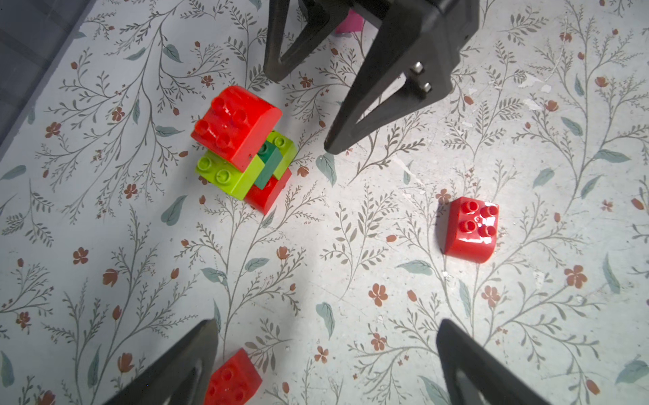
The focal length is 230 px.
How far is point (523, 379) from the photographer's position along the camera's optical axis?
0.182m

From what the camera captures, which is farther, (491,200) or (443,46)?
(491,200)

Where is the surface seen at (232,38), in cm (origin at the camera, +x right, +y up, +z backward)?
(-10.8, 18.2, -27.1)

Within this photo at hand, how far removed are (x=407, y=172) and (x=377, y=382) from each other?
17.5 centimetres

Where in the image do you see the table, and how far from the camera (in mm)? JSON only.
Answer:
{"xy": [105, 245], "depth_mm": 228}

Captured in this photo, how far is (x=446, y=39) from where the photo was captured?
10.2cm

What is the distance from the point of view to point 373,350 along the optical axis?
7.63 inches

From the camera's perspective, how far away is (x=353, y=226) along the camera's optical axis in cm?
21.6

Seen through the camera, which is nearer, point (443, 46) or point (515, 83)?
point (443, 46)

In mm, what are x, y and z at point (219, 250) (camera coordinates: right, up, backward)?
(-100, -44, -220)

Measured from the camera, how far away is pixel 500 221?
0.209m

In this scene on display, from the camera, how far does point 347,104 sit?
125 mm

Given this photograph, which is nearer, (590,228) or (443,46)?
(443,46)

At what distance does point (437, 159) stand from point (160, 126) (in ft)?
0.979

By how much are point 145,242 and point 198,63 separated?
197 mm

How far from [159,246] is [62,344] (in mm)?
117

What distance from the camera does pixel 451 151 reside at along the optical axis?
0.740 ft

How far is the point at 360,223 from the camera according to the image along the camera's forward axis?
0.710ft
